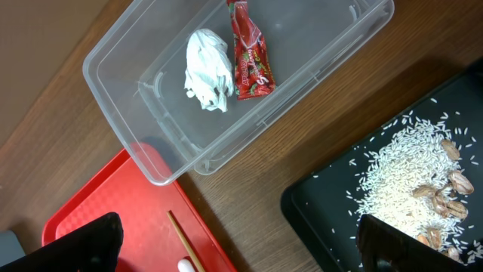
Q: If a hook dragged the black tray seen at 315,203 horizontally until it reached the nearer side edge of the picture, would it move right or left?
A: right
Q: Which side should I shove the black tray seen at 315,203 from, right or left, so it slides out of the frame across the more distant side edge?
A: right
